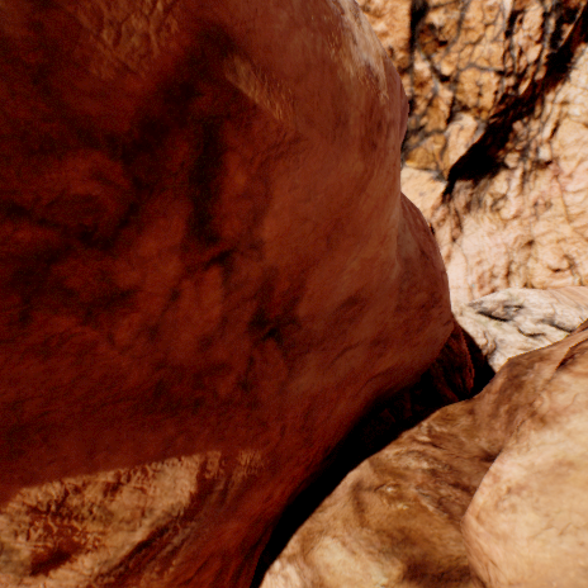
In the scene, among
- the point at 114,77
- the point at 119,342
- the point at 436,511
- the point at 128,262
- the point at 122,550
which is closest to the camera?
the point at 114,77

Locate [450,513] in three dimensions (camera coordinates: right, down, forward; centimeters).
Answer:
(214, 300, 557)

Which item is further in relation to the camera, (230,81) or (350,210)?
(350,210)

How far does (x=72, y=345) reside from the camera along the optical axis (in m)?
3.00

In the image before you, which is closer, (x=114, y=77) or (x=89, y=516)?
(x=114, y=77)

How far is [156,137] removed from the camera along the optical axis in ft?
8.17

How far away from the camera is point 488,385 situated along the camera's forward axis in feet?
26.4

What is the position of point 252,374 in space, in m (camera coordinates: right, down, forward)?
(-0.46, 0.91, 4.62)

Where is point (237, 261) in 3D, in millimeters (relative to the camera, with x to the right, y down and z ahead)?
(-497, -290, 3587)

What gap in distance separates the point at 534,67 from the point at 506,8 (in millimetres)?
3186

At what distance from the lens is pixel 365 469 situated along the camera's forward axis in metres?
6.76

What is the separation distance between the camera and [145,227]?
2.78 m

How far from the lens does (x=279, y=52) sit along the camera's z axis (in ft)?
9.58

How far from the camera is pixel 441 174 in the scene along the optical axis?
22.5 meters

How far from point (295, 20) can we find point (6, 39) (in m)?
1.99

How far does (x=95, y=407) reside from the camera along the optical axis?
3546 mm

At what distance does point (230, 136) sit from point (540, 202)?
24.4 m

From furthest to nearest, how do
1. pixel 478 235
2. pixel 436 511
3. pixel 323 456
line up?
pixel 478 235
pixel 323 456
pixel 436 511

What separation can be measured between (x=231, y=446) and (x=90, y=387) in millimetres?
1873

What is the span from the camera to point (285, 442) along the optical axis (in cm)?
538

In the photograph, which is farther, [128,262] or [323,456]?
[323,456]

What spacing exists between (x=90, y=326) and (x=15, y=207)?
103cm

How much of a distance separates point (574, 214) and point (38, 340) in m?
26.2
